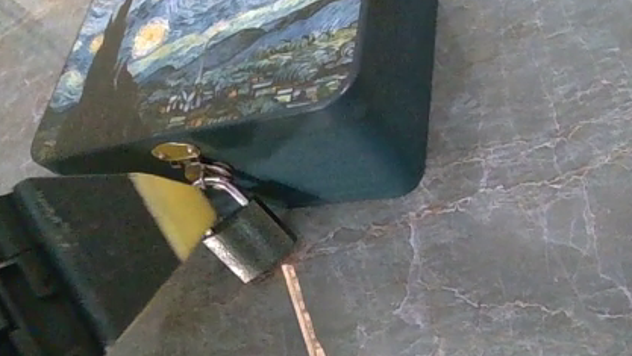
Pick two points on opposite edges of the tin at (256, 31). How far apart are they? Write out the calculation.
Physical span ~ 18.4 cm
Endpoints: (84, 19), (434, 44)
Span in the image = sqrt((434 - 84)**2 + (44 - 19)**2) = 351 px
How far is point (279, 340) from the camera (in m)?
0.256
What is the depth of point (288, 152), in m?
0.234
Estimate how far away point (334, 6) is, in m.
0.223
